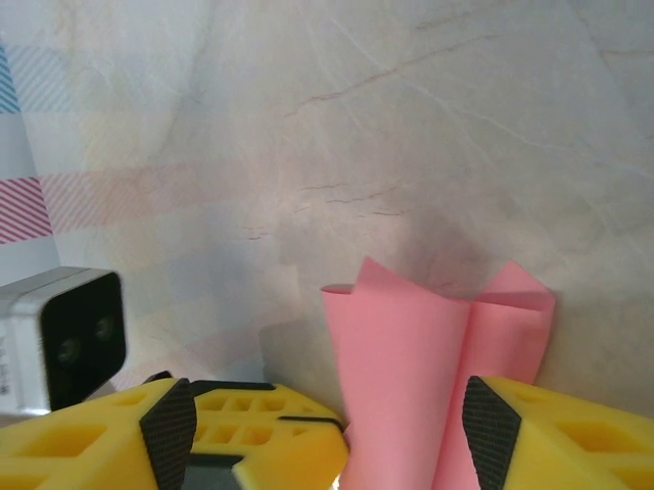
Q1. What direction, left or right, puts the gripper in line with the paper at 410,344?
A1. Right

